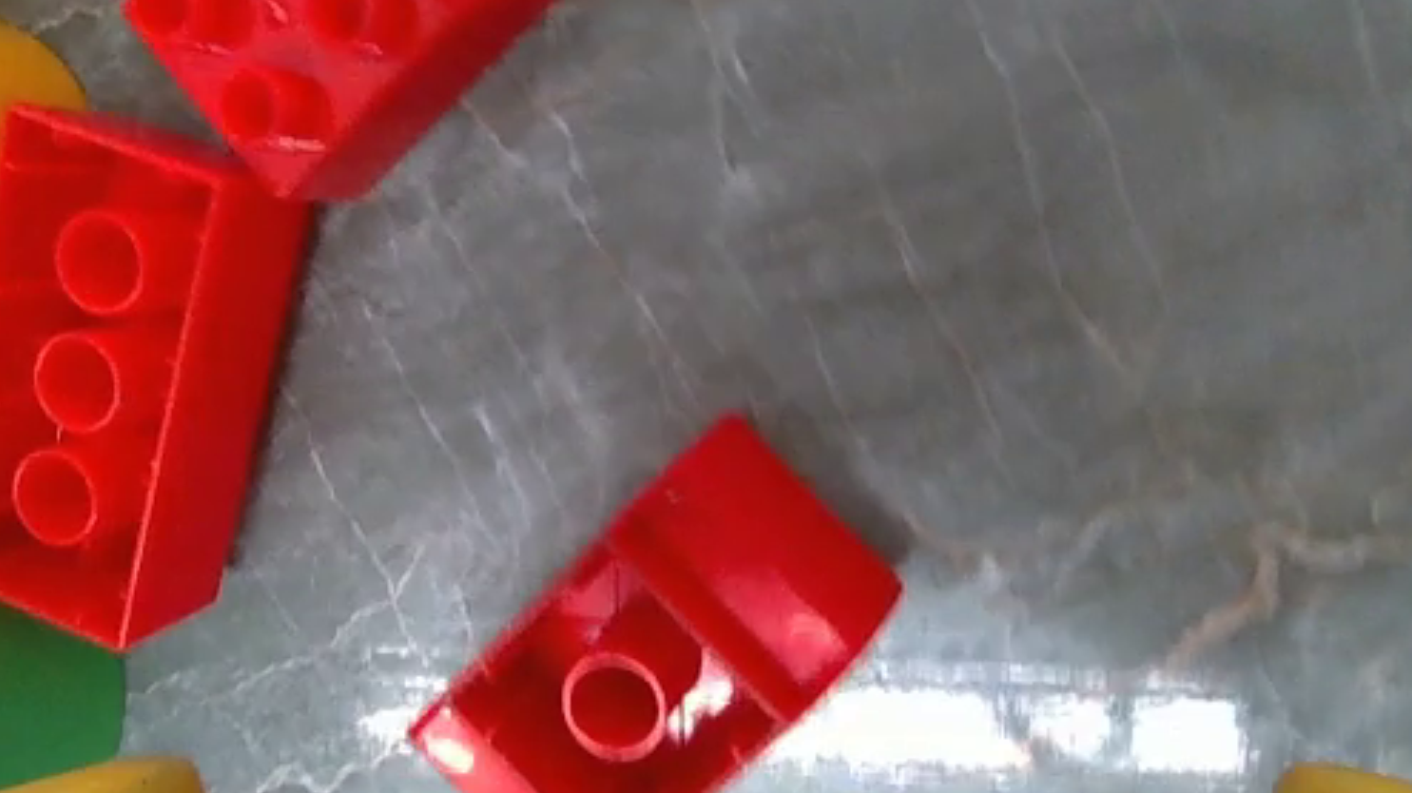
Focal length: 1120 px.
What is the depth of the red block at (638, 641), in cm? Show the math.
Physical span ≈ 3.0 cm
Edges: (570, 571), (751, 757)
Span in pixels = sqrt((751 - 570)^2 + (757 - 571)^2) = 260 px
Distance = focal length * physical span / span in pixels = 1120 * 3.0 / 260 = 12.9 cm
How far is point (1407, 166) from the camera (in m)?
0.127
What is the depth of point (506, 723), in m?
0.137
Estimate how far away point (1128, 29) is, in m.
0.130
